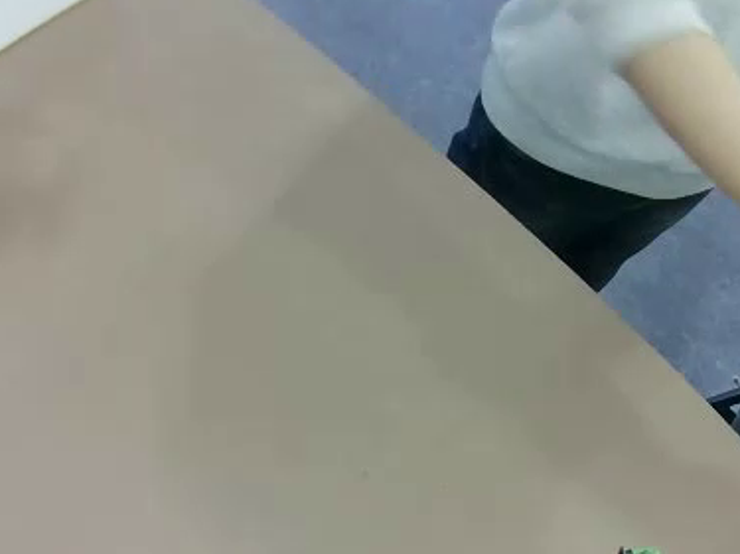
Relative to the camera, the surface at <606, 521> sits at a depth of forty-eight centimetres.
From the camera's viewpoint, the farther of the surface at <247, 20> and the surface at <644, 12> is the surface at <247, 20>.
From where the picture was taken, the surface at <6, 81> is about sixty-one centimetres away.
